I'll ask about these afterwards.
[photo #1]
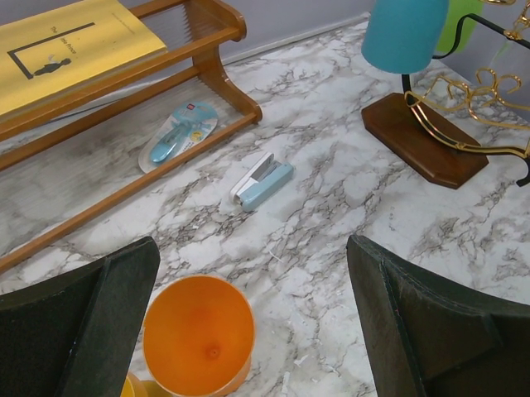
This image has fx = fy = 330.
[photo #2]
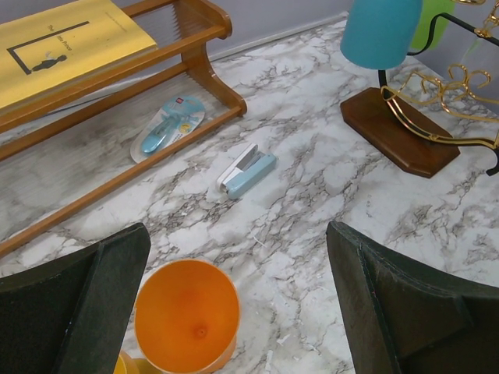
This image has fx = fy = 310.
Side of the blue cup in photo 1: right.
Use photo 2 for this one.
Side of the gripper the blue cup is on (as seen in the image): right
